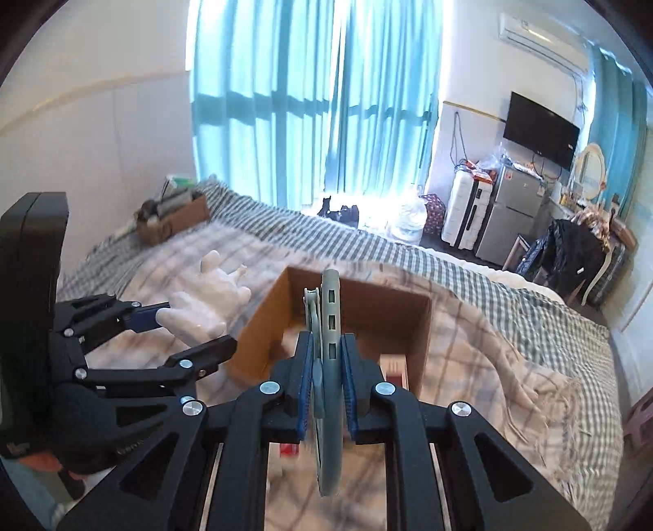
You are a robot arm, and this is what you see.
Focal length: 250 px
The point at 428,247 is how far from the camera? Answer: Approximately 185.6 cm.
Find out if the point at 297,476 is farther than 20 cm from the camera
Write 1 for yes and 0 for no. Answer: 1
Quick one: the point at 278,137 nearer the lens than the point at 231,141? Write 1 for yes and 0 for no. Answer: 0
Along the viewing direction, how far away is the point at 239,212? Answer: Approximately 71.5 cm.
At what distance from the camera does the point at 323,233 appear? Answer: Approximately 64.1 cm.
